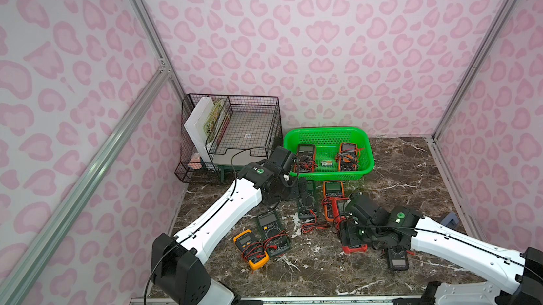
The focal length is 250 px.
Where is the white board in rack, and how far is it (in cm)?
(194, 125), 90.6 cm
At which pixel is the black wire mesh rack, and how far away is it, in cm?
(219, 130), 98.4 cm
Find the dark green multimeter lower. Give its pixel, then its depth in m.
(273, 229), 0.893 m
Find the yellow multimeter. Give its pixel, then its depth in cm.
(252, 251), 82.6 cm
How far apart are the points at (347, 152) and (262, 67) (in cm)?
50.5
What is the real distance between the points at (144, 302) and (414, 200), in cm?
93.5
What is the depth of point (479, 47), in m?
0.917
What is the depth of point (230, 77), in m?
1.022
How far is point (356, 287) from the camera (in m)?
0.800
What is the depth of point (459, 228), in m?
0.923
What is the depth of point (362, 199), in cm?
59.3
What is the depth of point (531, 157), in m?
0.761
